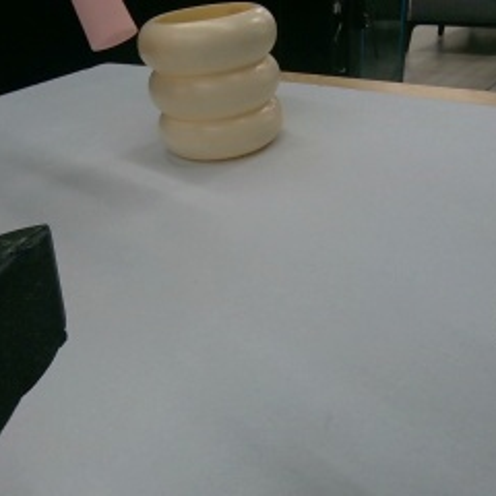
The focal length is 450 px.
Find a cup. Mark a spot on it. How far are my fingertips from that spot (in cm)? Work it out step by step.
Where the fingertips would meet: at (287, 273), depth ≈ 11.2 cm
Cup: at (213, 85), depth ≈ 31.6 cm
Ahead = object depth − fingertip depth = 31.6 − 11.2 = 20.4 cm
Right of the fingertips ≈ -3.5 cm
Down from the fingertips ≈ -12.1 cm
Total distance = √(ahead² + right² + down²) = √(20.4² + (-3.5)² + (-12.1)²) = 24.0 cm
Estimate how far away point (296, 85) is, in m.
0.50
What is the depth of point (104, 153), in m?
0.39
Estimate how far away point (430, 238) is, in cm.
23.7
